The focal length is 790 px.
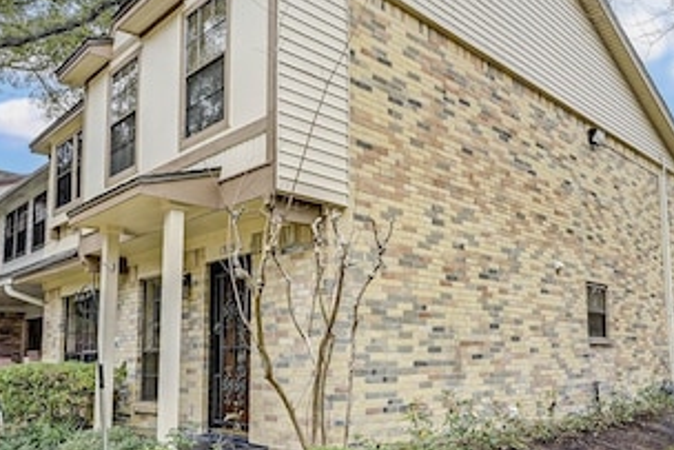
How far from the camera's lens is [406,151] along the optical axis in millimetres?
9171

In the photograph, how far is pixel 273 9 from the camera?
8.01 m

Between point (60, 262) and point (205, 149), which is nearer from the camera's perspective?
point (205, 149)

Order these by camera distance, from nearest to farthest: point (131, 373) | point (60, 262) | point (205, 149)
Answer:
1. point (205, 149)
2. point (131, 373)
3. point (60, 262)

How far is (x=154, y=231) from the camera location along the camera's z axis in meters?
10.6

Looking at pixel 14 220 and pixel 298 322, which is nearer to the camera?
pixel 298 322

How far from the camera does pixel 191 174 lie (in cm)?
843

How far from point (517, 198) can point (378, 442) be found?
4.53m

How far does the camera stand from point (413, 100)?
30.8 ft

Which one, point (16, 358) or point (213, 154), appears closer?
point (213, 154)

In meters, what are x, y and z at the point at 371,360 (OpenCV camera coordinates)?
(0.37, 1.40, 8.27)

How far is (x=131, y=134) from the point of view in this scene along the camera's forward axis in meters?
11.8

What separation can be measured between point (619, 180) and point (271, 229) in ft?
32.2

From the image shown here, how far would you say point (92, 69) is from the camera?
524 inches

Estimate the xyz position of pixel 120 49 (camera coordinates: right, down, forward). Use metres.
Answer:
(-3.32, -2.72, 12.31)

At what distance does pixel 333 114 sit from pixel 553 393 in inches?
224

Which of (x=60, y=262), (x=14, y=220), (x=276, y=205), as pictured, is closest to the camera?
(x=276, y=205)

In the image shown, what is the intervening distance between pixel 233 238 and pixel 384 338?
2.19 meters

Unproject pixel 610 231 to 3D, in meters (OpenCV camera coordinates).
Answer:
(4.98, 0.11, 14.10)

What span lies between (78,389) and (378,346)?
5181 mm

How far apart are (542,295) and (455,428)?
10.8ft

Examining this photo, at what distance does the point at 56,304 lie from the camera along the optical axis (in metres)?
15.7

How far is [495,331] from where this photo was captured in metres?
10.2
